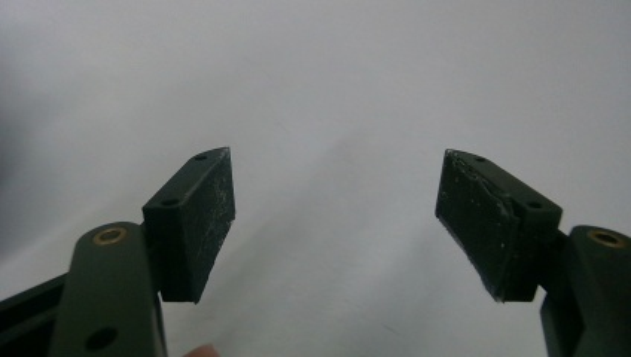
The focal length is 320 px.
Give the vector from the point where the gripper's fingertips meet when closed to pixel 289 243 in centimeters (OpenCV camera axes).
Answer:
(-1.6, 3.4, 3.7)

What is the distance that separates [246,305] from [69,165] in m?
0.103

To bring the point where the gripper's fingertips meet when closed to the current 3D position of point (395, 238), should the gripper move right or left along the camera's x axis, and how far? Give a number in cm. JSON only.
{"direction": "right", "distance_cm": 3.3}

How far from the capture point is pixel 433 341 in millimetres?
136

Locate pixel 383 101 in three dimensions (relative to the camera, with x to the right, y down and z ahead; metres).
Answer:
(0.038, -0.043, 0.181)

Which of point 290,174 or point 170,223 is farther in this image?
point 290,174

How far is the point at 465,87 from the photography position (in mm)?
193

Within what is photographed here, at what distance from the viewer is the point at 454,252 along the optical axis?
15.3 cm

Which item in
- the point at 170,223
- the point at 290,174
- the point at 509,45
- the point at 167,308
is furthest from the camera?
the point at 509,45

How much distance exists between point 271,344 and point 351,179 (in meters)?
0.082

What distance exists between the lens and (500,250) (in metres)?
0.078

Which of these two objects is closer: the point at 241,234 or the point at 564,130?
the point at 241,234

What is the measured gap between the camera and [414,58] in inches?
7.74

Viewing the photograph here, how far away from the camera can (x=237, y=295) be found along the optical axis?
134 millimetres

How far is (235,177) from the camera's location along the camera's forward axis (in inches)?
6.05

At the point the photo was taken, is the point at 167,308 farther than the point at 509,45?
No

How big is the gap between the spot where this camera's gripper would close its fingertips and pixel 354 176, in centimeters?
5.6

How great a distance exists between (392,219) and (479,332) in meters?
0.061

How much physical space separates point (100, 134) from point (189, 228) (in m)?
0.111

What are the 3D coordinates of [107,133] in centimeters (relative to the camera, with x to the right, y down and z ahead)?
(-10.0, -2.2, 15.4)

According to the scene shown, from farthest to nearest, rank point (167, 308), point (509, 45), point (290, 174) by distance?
point (509, 45) → point (290, 174) → point (167, 308)

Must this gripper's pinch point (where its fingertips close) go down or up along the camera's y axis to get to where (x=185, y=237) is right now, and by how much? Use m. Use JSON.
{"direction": "down", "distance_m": 0.018}

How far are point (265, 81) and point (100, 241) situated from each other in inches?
5.03

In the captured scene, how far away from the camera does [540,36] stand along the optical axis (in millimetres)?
219

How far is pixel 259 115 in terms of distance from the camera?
0.552 feet

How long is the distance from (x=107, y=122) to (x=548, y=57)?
26.7 centimetres

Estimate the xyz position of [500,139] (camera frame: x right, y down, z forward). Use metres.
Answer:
(0.105, -0.023, 0.182)
